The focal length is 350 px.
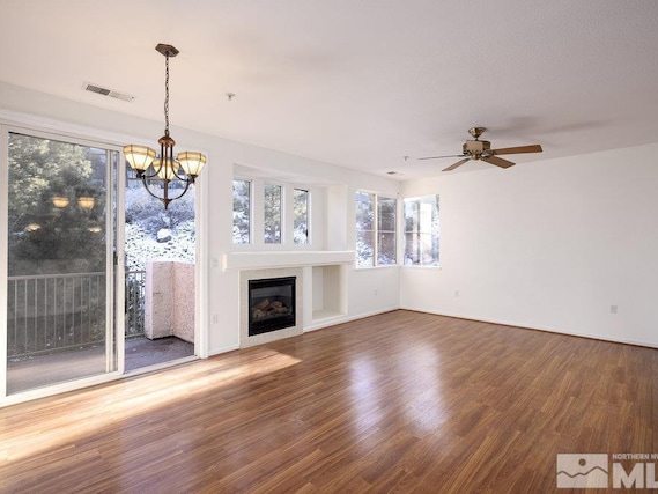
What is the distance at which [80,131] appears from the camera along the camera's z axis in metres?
3.33

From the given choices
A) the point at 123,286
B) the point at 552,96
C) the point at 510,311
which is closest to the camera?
the point at 552,96

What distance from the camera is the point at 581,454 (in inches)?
91.6

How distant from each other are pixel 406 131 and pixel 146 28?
2.83 m

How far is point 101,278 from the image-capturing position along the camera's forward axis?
3.55 m

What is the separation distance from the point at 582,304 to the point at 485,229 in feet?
6.01

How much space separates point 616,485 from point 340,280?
4587 millimetres

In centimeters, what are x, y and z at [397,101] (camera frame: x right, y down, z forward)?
(64, -136, 329)

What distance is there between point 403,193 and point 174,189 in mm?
4463

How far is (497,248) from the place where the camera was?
6.07 meters

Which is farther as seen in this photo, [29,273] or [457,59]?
[29,273]

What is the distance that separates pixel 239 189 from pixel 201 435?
3596mm

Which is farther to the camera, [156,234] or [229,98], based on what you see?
[156,234]

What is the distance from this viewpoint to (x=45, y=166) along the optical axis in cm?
326

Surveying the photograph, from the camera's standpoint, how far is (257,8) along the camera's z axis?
78.0 inches

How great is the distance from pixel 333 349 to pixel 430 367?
1261mm

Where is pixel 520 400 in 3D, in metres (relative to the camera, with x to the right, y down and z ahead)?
(1.69, 1.35, 3.10)

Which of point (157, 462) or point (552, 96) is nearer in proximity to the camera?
point (157, 462)

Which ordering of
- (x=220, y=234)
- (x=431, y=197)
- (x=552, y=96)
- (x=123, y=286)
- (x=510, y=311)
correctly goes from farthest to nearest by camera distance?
1. (x=431, y=197)
2. (x=510, y=311)
3. (x=220, y=234)
4. (x=123, y=286)
5. (x=552, y=96)

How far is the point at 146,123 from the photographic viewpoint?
3.79 metres

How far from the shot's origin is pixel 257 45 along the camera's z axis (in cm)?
235

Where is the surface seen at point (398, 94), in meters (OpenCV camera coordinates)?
(0.62, -1.36, 3.14)

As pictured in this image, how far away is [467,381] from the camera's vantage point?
353cm
